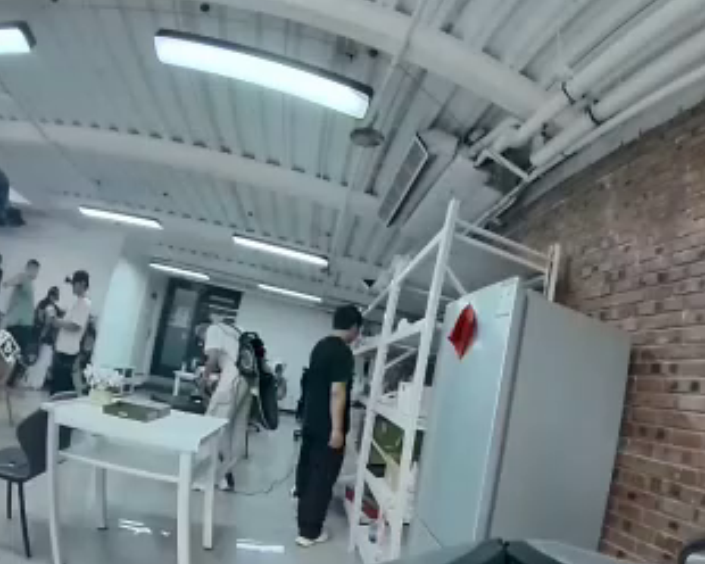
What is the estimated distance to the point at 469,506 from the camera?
2.504 feet

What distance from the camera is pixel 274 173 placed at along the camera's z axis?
3371mm

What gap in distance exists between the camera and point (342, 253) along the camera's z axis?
517.7cm

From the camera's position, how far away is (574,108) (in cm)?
141.2

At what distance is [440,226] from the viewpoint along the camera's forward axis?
2.954m

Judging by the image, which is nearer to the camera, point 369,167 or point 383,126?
point 383,126

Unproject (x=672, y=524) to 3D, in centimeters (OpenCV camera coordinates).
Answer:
(90.1, 70.3, 53.4)

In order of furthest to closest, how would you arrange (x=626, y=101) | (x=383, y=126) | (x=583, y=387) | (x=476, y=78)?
(x=383, y=126), (x=476, y=78), (x=626, y=101), (x=583, y=387)

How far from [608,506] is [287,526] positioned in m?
2.159

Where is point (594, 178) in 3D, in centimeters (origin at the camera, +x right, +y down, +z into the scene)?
(118.5, -61.9, 150.8)

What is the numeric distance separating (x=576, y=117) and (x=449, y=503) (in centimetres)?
182.5

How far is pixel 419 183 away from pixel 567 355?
1982 millimetres

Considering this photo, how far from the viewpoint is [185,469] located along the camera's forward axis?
1402mm

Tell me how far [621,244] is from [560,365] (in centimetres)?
75.7

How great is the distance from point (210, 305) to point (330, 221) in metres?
2.368

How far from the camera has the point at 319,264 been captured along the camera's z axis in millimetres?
4597

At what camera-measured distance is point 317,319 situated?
5504 millimetres

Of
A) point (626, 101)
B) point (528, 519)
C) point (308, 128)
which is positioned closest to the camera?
point (528, 519)

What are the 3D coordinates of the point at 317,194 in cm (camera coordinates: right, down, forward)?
(-33.8, -80.5, 340.5)

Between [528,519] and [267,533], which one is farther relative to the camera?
[267,533]

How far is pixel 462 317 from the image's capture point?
43.34 inches

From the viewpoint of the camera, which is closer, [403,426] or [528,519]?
[528,519]

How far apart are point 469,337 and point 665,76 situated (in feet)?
4.212
